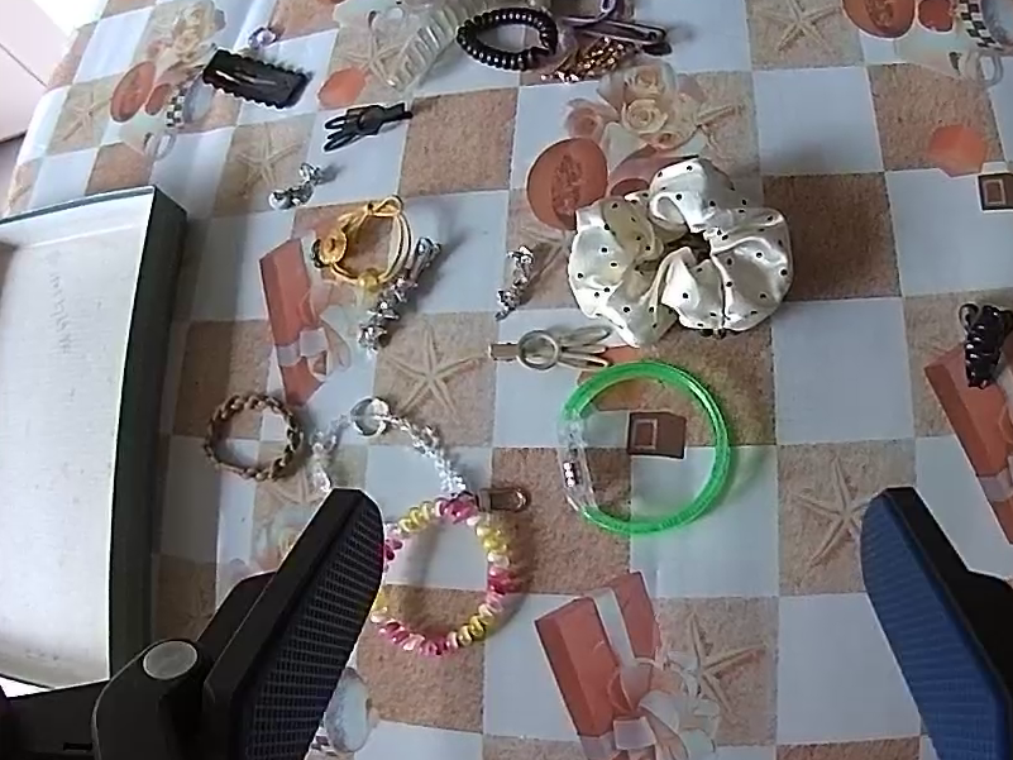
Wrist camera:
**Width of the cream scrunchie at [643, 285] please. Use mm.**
95 mm wide.

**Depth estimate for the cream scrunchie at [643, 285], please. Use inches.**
Approximately 13.3 in.

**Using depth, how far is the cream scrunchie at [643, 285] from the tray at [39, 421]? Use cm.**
~37.9 cm

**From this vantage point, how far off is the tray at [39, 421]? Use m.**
Maybe 0.380 m.

